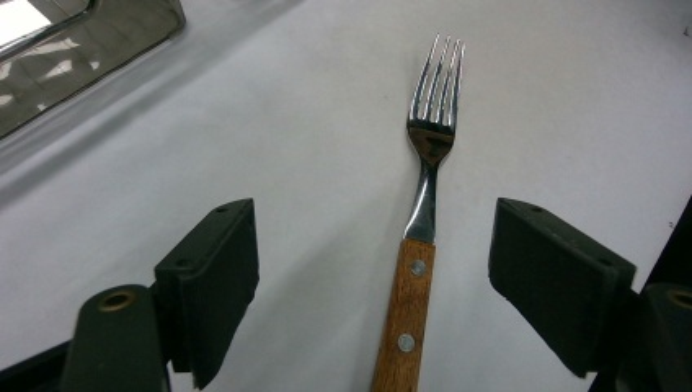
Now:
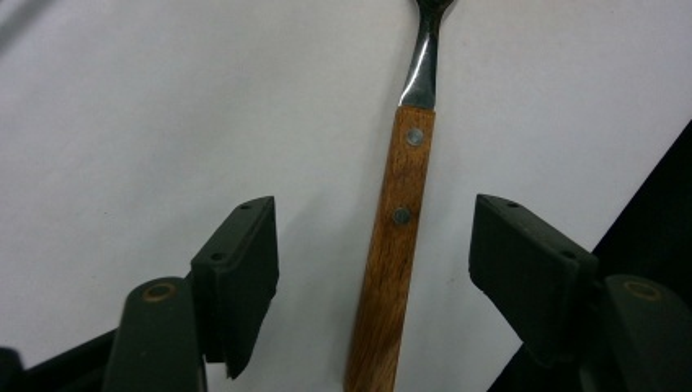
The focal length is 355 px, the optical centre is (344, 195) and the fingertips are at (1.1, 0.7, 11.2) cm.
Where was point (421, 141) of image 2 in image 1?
[424, 271]
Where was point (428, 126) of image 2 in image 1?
[429, 258]
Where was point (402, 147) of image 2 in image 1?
[406, 276]
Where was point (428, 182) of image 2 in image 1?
[429, 309]
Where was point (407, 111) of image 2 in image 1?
[410, 244]
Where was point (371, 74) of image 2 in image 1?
[378, 208]
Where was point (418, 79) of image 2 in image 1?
[420, 216]
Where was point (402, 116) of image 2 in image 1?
[406, 248]
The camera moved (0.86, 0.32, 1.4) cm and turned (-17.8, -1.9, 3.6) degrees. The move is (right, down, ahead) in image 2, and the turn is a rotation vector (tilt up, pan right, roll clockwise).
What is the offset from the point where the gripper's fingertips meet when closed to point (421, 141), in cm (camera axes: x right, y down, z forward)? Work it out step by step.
Same point in image 1: (424, 271)
Lens distortion: small
Corrected for the turn = (424, 271) rotated by (17.8, 1.9, -3.6) degrees = (436, 154)
Disparity in x = 436 − 421 = 15 px
Pixels from centre = 436 − 344 = 92 px
Depth = (focal length × move right − pixels from centre × move ahead) / disparity = (355 × 0.86 − 92 × 1.4) / 15 = (305.3 − 128.8) / 15 = 176.5 / 15 = 11.8 cm
Right of the camera = (x − centre x) × depth / focal length = (421 − 344) × 11.8 / 355 = 2.6 cm
Down from the camera = (y − centre y) × depth / focal length = (141 − 195) × 11.8 / 355 = -1.8 cm
From the fingertips = (right, down, depth) − fingertips = (2.6, -1.8, 11.8) − (1.1, 0.7, 11.2) = (1.5, -2.5, 0.6) cm
Between the fingers? no
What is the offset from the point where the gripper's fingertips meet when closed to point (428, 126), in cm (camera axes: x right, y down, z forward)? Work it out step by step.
Same point in image 1: (429, 258)
Lens distortion: small
Corrected for the turn = (429, 258) rotated by (17.8, 1.9, -3.6) degrees = (442, 141)
Disparity in y = 141 − 126 = 15 px
Pixels from centre = 141 − 195 = -54 px
Depth = (focal length × move down − pixels from centre × move ahead) / disparity = (355 × 0.32 − (-54) × 1.4) / 15 = (113.6 − (-75.6)) / 15 = 189.2 / 15 = 12.6 cm
Right of the camera = (x − centre x) × depth / focal length = (428 − 344) × 12.6 / 355 = 3.0 cm
Down from the camera = (y − centre y) × depth / focal length = (126 − 195) × 12.6 / 355 = -2.4 cm
From the fingertips = (right, down, depth) − fingertips = (3.0, -2.4, 12.6) − (1.1, 0.7, 11.2) = (1.9, -3.1, 1.4) cm
Between the fingers? no
